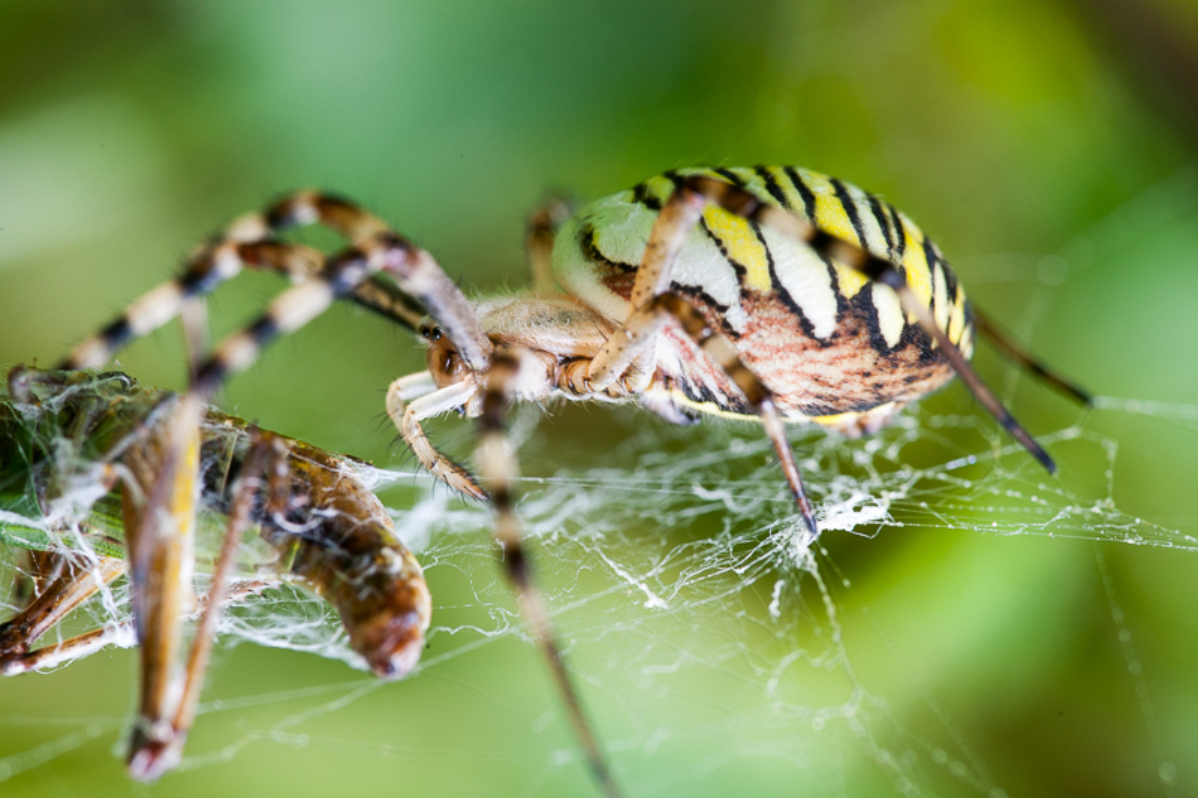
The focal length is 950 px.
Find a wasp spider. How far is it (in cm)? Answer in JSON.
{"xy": [625, 324], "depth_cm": 2.6}
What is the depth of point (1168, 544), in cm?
2.8
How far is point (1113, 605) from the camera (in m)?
0.029
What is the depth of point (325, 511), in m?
0.022
